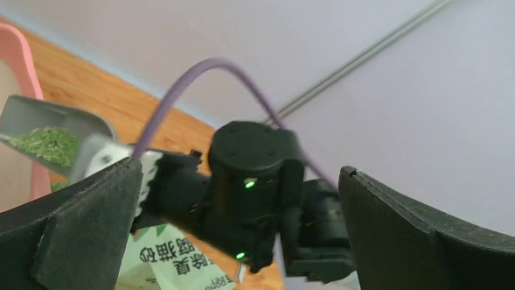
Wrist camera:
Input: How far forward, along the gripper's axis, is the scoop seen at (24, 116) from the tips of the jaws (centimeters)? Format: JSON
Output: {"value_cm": 17.6}
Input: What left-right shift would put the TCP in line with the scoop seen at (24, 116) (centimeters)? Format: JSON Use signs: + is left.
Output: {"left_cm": 25.5}
